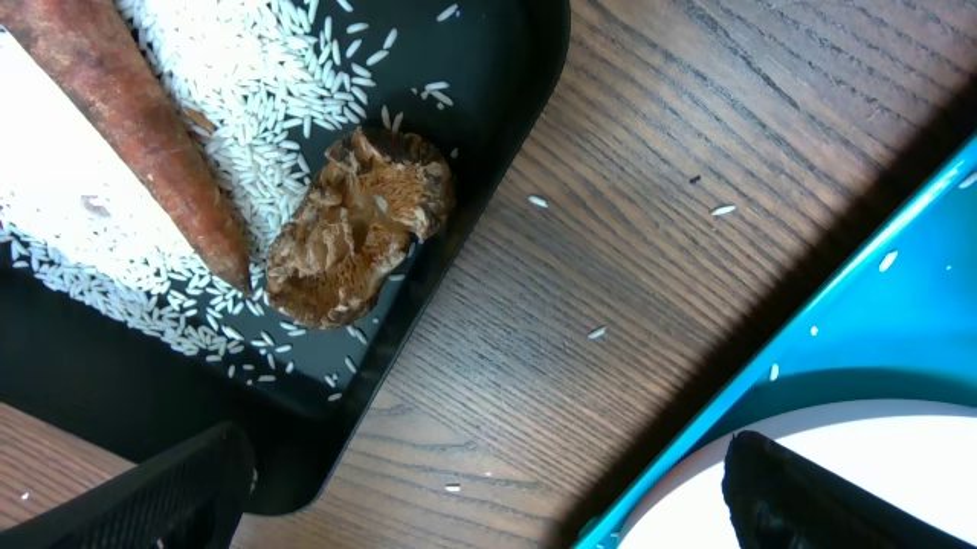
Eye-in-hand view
I want a half-size crop that includes the part of the black tray @ [96, 378]. Which half do I discard, right or left?
Answer: Right
To back off from the sausage @ [72, 35], should the gripper head right or left in the camera's view?
Answer: Right
If the black tray @ [96, 378] had to be moved to sit on the centre marker, should it go right or left?
Answer: Right
